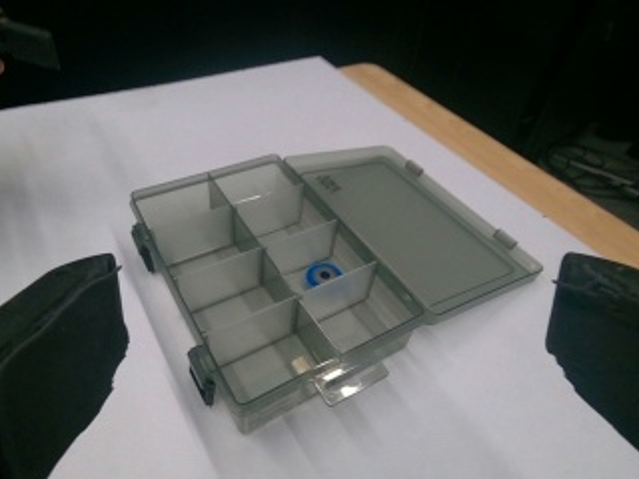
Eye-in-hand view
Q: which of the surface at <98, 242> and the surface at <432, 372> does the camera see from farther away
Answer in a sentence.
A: Of the surface at <98, 242> and the surface at <432, 372>, the camera is farther from the surface at <98, 242>.
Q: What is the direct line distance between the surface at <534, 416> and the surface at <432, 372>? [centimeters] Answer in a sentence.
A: The segment joining the surface at <534, 416> and the surface at <432, 372> has a length of 6.5 cm.
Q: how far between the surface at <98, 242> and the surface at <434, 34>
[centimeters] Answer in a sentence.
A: The surface at <434, 34> lies at a distance from the surface at <98, 242> of about 140.4 cm.
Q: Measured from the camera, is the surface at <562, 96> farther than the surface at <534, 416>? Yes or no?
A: yes
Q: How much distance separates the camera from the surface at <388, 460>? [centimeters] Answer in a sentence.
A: The surface at <388, 460> lies at roughly 24.7 cm from the camera.
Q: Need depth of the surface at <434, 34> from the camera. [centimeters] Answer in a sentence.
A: The camera is separated from the surface at <434, 34> by 143.9 cm.
